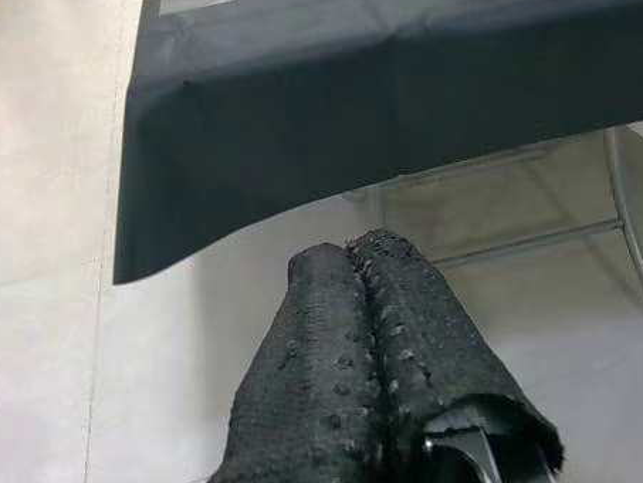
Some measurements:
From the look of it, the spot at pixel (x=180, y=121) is 35.2 cm from the camera.
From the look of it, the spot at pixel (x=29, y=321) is 113.3 cm from the camera.
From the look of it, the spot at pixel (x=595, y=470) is 80.1 cm from the camera.
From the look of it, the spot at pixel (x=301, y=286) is 8.4 cm from the camera.
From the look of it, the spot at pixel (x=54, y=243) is 128.4 cm from the camera.
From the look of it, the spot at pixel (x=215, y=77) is 34.6 cm from the camera.
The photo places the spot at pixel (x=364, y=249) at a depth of 9.0 cm.
